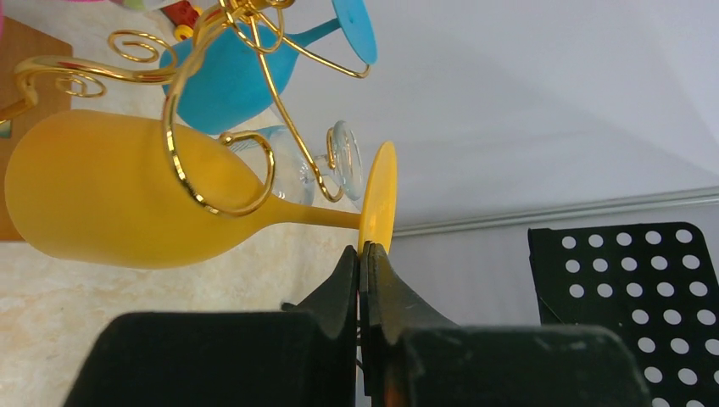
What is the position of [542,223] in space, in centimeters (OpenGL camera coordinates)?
(47.5, -5.3, -98.0)

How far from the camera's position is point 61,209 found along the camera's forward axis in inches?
6.15

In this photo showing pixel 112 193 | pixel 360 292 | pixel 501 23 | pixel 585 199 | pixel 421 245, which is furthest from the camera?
pixel 421 245

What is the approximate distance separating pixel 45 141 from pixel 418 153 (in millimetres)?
734

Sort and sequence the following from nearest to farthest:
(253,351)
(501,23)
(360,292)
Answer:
(253,351) < (360,292) < (501,23)

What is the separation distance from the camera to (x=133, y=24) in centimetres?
48.5

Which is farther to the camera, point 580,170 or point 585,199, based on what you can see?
point 585,199

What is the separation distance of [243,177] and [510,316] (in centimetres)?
92.3

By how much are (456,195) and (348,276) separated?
902 millimetres

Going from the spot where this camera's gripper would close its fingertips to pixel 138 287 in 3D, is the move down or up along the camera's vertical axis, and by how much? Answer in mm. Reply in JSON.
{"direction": "down", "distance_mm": 83}

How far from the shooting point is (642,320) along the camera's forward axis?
0.584 metres

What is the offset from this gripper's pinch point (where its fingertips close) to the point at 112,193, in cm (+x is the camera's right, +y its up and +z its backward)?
(-10.9, 2.4, -0.7)

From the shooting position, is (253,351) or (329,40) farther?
(329,40)

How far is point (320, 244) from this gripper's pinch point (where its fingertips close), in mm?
715

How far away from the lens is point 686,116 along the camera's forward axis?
677 millimetres

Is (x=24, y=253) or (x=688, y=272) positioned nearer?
(x=24, y=253)

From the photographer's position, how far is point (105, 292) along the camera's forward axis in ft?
1.333

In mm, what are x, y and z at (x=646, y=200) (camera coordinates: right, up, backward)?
(691, 8, -891)

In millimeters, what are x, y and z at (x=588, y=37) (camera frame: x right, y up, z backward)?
(347, 257, -562)

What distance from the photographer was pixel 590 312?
611 mm

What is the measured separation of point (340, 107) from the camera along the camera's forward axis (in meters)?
0.734

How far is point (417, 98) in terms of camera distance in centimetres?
70.1

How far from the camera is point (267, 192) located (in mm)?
165

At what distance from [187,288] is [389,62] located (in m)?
0.482

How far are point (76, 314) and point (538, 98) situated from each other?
0.757 m

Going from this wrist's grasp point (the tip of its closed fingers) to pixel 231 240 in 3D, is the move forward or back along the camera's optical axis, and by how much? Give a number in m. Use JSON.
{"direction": "forward", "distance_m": 0.024}

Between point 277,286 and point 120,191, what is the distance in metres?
0.557
